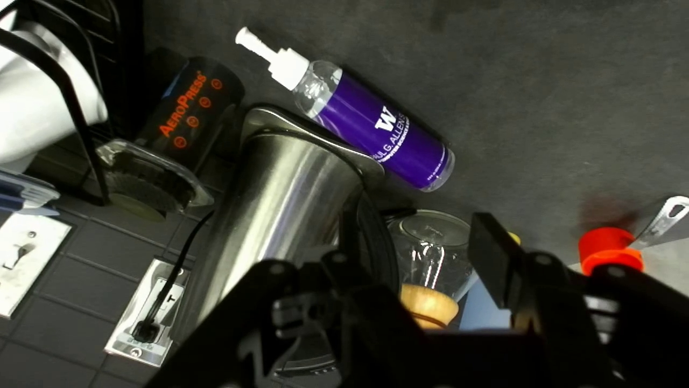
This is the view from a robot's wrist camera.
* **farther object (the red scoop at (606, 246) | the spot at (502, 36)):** the red scoop at (606, 246)
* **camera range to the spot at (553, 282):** 11.0 cm
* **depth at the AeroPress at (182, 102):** 35.4 cm
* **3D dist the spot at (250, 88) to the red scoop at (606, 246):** 38.2 cm
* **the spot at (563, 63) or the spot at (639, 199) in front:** the spot at (563, 63)
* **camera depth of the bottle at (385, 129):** 31.8 cm
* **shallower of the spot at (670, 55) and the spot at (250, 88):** the spot at (670, 55)
